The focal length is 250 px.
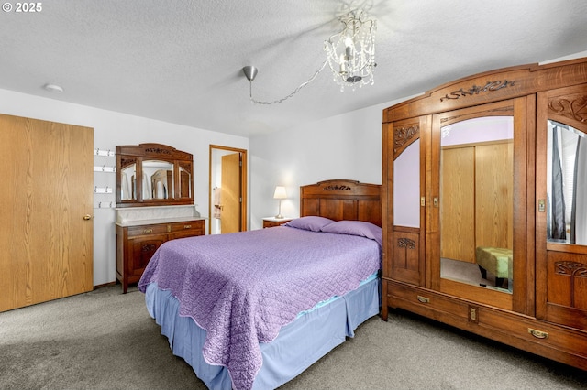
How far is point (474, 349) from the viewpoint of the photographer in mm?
2021

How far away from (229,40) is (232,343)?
2.10 metres

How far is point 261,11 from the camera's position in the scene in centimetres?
162

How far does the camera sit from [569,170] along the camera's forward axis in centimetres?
165

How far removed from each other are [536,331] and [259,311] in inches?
73.8

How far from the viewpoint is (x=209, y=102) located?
10.6 feet

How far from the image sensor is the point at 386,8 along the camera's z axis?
1583 millimetres

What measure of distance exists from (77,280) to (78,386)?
6.50 ft

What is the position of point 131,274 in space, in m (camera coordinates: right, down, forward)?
(-2.15, 1.05, 3.30)

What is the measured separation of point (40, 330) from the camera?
2.30m

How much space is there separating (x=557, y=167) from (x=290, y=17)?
206 centimetres

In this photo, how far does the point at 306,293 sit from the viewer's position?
1.71 meters

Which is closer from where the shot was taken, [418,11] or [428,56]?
[418,11]

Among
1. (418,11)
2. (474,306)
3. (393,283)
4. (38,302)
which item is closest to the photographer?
(418,11)

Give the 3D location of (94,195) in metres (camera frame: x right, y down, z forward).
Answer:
(-2.77, 0.01, 3.46)

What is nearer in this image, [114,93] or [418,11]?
[418,11]

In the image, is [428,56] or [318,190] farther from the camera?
[318,190]

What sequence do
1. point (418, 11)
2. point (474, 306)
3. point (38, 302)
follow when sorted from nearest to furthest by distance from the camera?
point (418, 11), point (474, 306), point (38, 302)

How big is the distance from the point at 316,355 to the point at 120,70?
3.06 meters

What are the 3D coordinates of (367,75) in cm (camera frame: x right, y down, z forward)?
(75, -121, 252)

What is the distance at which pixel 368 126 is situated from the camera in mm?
3492

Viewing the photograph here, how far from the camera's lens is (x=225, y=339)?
4.64 feet

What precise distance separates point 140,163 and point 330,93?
10.0 feet
